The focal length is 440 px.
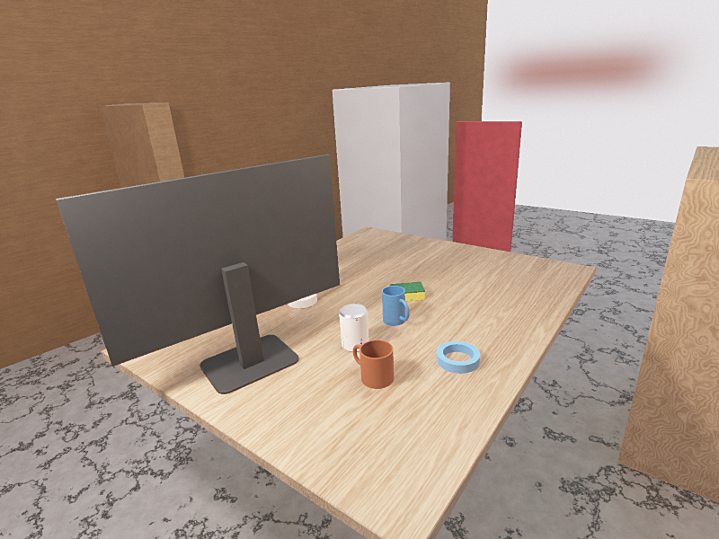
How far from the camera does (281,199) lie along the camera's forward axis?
105.9 centimetres

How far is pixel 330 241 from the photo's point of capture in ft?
3.875

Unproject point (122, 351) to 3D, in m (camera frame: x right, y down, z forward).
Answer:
(-0.507, 0.176, 0.938)

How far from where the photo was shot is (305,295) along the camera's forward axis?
1183mm

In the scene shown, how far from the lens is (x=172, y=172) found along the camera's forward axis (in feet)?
8.797

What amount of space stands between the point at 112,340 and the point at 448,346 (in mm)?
778

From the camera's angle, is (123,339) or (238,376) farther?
(238,376)

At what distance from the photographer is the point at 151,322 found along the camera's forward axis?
95.7cm

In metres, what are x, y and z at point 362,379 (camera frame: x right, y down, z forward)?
(0.007, 0.261, 1.040)

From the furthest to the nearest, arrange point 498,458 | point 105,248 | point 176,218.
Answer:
point 498,458 → point 176,218 → point 105,248

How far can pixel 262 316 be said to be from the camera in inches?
54.04

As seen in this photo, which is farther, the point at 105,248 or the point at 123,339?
the point at 123,339

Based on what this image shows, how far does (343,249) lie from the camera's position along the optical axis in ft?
6.176

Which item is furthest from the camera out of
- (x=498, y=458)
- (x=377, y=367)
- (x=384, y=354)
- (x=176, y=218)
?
(x=498, y=458)

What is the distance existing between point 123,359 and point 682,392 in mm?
1825

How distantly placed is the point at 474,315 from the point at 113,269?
948mm

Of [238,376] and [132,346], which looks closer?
[132,346]

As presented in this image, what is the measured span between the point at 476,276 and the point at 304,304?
621mm

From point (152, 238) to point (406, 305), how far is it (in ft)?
2.189

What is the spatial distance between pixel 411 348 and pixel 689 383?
1139 mm

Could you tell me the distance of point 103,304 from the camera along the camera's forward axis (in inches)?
34.98

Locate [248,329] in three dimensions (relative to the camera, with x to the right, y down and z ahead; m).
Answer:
(-0.273, 0.147, 1.077)

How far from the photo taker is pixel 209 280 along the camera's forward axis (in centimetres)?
100.9
